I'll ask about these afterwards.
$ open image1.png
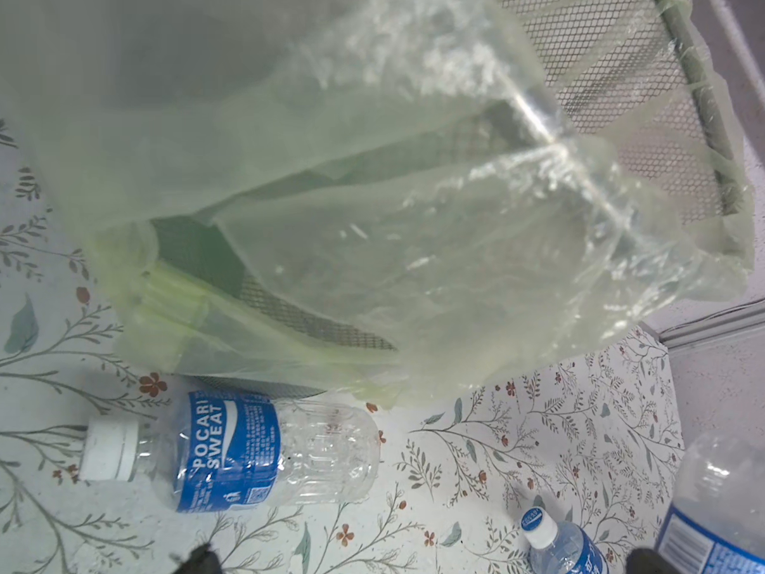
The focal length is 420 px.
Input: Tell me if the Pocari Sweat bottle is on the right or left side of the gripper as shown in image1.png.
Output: left
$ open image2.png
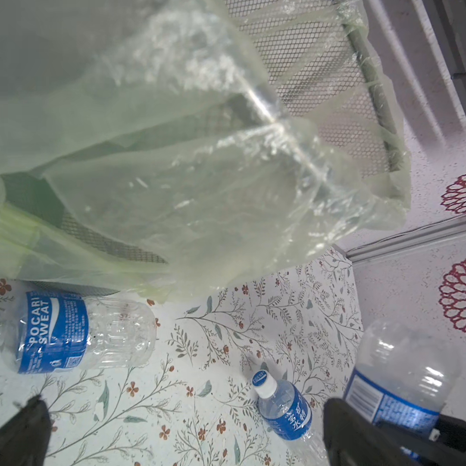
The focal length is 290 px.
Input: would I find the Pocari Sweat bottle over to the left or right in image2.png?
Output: left
